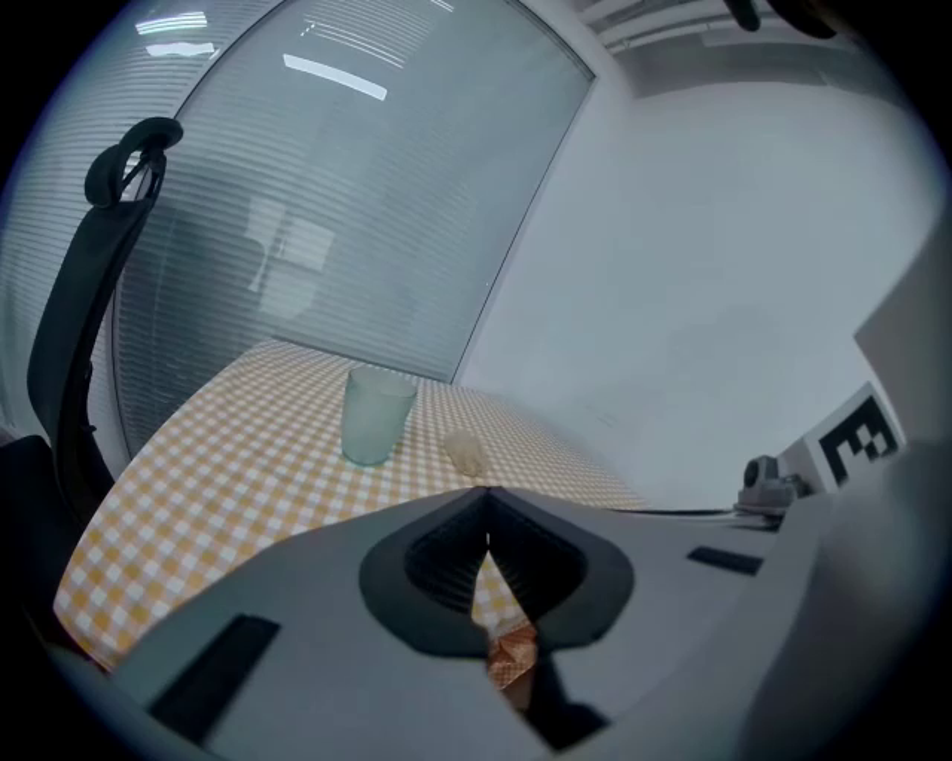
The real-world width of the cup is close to 2.6 inches.
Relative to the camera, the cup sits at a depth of 8.3 inches.
